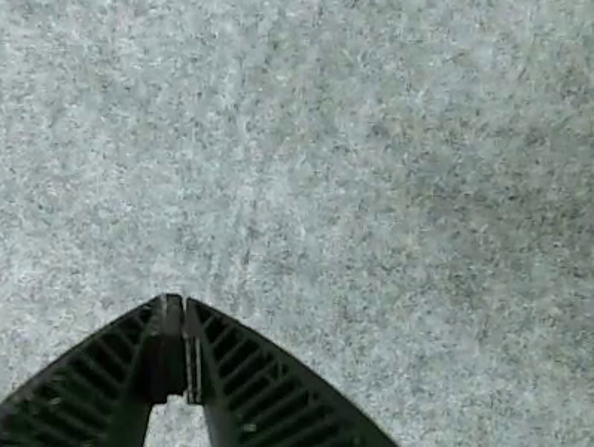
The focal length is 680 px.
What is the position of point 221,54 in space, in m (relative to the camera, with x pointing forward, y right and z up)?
(0.215, -0.024, 0.054)

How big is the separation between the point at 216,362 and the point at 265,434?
0.02 m

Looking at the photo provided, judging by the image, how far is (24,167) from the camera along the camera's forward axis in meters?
0.22

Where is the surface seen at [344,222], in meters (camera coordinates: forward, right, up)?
(0.216, 0.015, 0.000)

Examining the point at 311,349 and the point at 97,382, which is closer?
the point at 97,382

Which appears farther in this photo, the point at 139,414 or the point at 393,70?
the point at 393,70

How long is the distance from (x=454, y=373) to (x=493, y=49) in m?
0.10

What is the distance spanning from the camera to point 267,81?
0.703 ft

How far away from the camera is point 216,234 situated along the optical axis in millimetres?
219

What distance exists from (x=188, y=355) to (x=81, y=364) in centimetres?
1.9

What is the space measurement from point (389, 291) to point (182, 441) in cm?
8.5

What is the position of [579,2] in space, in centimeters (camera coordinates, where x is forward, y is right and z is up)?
(20.7, 8.1, 6.4)

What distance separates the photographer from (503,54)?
21.0 centimetres

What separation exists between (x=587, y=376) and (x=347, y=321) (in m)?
0.07

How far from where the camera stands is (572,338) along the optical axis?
21.5 cm

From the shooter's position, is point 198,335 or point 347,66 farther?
point 347,66

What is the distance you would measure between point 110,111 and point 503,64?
0.403 ft

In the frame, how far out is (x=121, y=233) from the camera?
22.1 centimetres

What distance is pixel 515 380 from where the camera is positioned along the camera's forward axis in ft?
0.71

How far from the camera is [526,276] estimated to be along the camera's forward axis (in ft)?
0.70

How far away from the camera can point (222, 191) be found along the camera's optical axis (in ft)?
0.71
